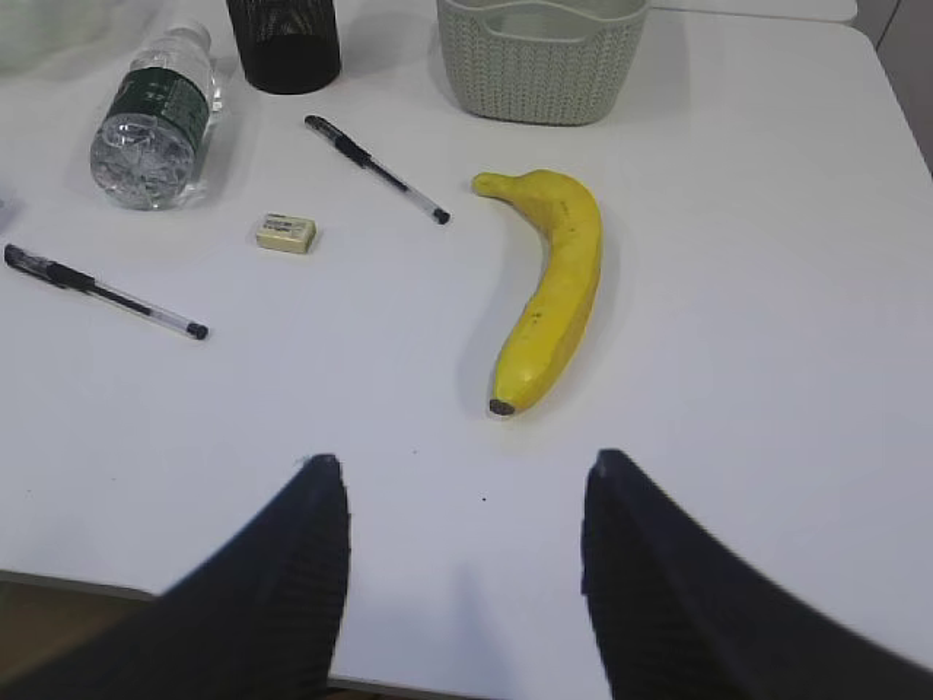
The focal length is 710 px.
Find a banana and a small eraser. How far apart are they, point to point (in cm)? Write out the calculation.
Banana: at (551, 200), depth ≈ 44.8 cm
Small eraser: at (289, 234), depth ≈ 45.6 cm
Gap in the image plane ≈ 16.7 cm
Depth gap = 45.6 - 44.8 = 0.8 cm
Straight-line distance = √(gap in the image plane² + depth gap²) = √(16.7² + 0.8²) = 16.7 cm
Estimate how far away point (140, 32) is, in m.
0.625
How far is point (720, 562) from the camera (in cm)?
8.3
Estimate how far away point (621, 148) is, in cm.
53.3
